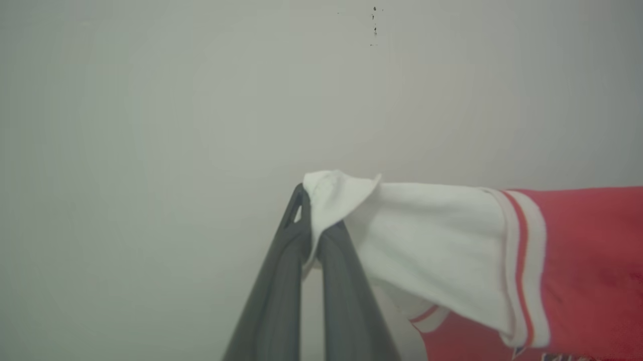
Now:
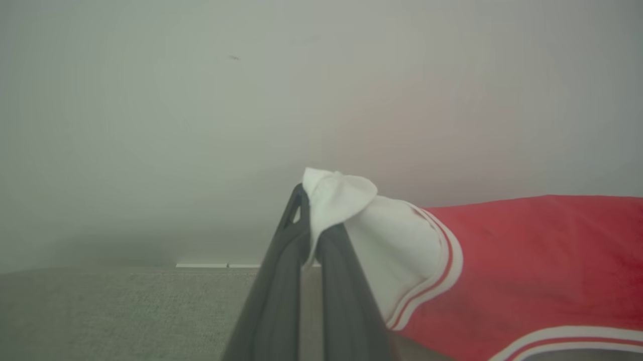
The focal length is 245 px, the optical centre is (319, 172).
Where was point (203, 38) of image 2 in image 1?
[242, 248]
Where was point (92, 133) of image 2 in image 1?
[168, 309]
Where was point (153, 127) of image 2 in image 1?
[210, 300]
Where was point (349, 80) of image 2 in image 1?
hidden
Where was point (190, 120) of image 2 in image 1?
[234, 292]
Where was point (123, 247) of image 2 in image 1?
out of view
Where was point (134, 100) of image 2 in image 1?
[199, 286]
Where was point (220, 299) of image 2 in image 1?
out of view
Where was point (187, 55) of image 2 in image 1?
[233, 258]
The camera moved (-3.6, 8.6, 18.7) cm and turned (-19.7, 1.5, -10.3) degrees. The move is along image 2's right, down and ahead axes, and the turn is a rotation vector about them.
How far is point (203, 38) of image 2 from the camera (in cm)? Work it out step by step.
Match in image 1: (242, 248)
Lens distortion: small
With the camera's turn undone = (242, 248) rotated by (19.7, -1.5, 10.3) degrees = (233, 147)
Disparity in y = 147 - 38 = 109 px
Pixels from centre = 147 - 172 = -25 px
Depth = (focal length * move down - pixels from centre * move ahead) / disparity = (245 * 8.6 - (-25) * 18.7) / 109 = (2107 - (-467.5)) / 109 = 2574.5 / 109 = 23.6 cm
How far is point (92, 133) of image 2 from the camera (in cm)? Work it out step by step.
Match in image 1: (168, 309)
Lens distortion: too large to triangulate
Depth by eye ≈ 28.5 cm
